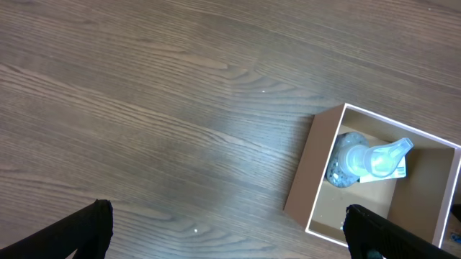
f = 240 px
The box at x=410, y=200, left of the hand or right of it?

Right.

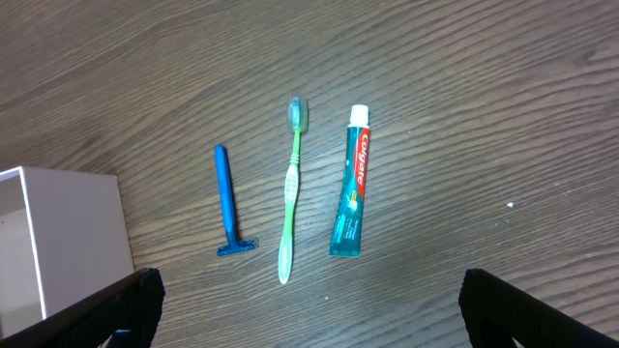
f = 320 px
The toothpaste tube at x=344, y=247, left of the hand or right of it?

Right.

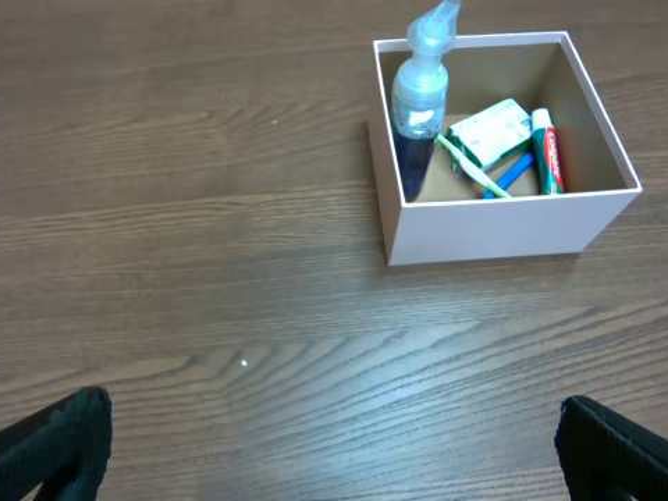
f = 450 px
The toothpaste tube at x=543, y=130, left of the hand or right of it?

Right.

